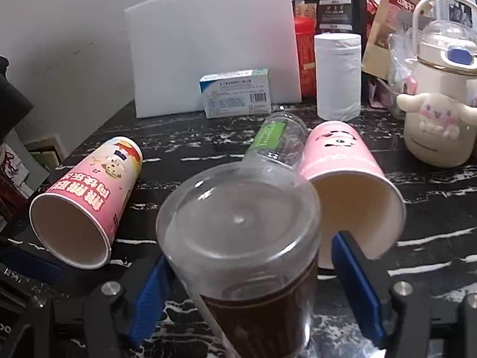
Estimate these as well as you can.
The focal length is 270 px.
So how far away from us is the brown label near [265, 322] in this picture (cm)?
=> 8.9 cm
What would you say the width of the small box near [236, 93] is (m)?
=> 0.079 m
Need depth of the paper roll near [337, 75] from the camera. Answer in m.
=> 0.374 m
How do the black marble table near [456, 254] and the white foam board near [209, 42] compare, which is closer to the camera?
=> the black marble table
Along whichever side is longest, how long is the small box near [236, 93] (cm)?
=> 12.0 cm
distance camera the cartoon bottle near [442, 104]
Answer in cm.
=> 21.8 cm
